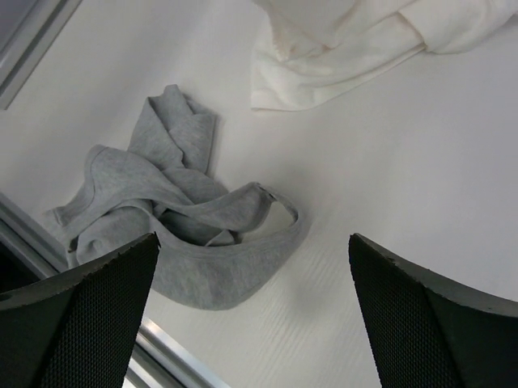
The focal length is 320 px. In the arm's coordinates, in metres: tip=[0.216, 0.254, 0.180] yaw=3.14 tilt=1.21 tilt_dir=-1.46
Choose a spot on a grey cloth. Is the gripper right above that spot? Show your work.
Grey cloth: at (148, 187)
Going straight down, the gripper lands at: (304, 271)
Offset right in the image ≈ -0.136 m
Offset up in the image ≈ 0.077 m
Image right, in the arm's axes = (cos(yaw), sin(yaw)) = (cos(3.14), sin(3.14)) = (-1.000, 0.002)
Image up, in the arm's axes = (-sin(yaw), cos(yaw)) = (-0.002, -1.000)
Move = offset right × image right + offset up × image up = -0.136 × (-1.000, 0.002) + 0.077 × (-0.002, -1.000) = (0.136, -0.077) m
Goal = tip + move = (0.216, 0.254) + (0.136, -0.077) = (0.352, 0.177) m
Length of the move = √(0.136² + (-0.077)²) = 0.156 m
Lined up (within 0.02 m)? 0.156 ≥ 0.02, so no
